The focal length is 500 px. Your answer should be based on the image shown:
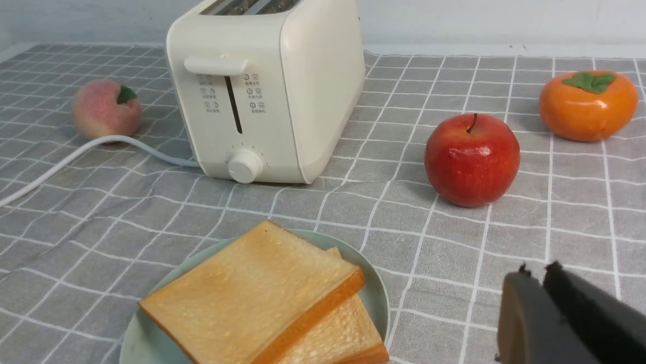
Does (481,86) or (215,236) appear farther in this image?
(481,86)

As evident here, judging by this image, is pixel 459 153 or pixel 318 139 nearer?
pixel 459 153

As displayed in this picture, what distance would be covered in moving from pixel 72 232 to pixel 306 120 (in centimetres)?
26.2

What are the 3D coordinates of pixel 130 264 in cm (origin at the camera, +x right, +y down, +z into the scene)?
(-17.3, 7.4, 45.9)

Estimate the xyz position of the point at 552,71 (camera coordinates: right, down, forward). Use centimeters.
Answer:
(30.2, -14.6, 65.5)

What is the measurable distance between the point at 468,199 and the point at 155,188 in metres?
0.323

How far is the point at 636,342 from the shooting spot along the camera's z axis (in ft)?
0.267

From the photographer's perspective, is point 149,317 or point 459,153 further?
point 459,153

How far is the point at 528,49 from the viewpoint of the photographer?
724 millimetres

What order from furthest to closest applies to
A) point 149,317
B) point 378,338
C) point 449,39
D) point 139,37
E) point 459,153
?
point 139,37 > point 449,39 > point 459,153 > point 149,317 > point 378,338

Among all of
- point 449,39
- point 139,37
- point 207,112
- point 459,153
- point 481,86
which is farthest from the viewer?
point 139,37

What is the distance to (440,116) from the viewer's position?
60.0 centimetres

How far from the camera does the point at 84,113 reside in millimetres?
607

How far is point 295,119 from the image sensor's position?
1.467 feet

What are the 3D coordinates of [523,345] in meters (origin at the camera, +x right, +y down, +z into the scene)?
(0.034, 0.028, 0.085)

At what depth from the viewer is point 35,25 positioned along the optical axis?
3.578ft

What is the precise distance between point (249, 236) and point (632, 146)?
15.15 inches

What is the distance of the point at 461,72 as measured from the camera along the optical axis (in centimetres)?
69.0

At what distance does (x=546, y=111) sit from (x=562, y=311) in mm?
470

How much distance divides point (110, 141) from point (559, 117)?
1.714ft

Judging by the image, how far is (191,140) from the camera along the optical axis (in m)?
0.497

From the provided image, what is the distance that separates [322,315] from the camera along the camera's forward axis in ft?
1.087

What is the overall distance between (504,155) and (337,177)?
17.6 centimetres
